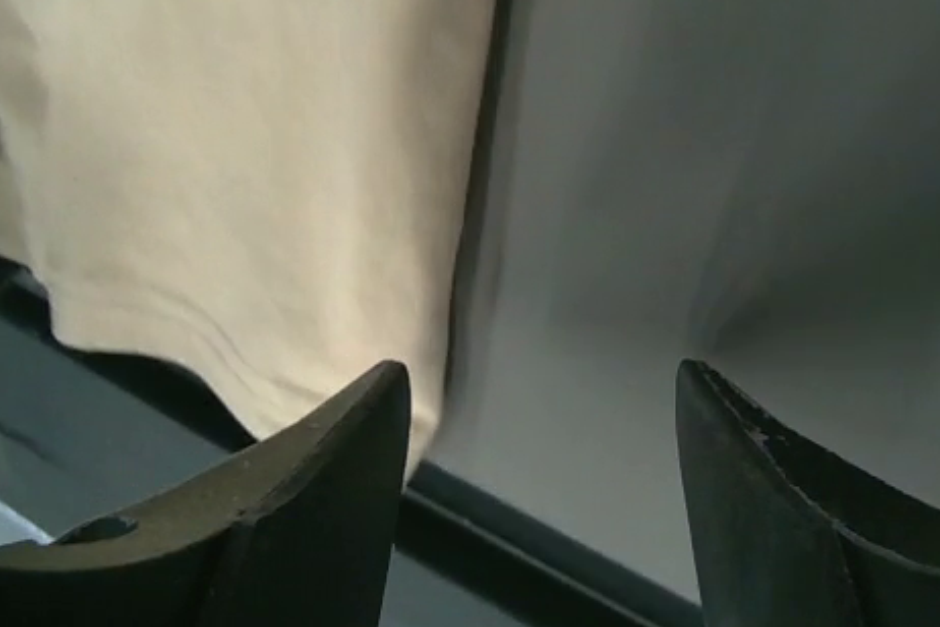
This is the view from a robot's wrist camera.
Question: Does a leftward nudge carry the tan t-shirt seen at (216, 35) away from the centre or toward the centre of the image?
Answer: away from the centre

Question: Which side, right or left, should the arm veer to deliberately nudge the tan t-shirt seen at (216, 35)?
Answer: left

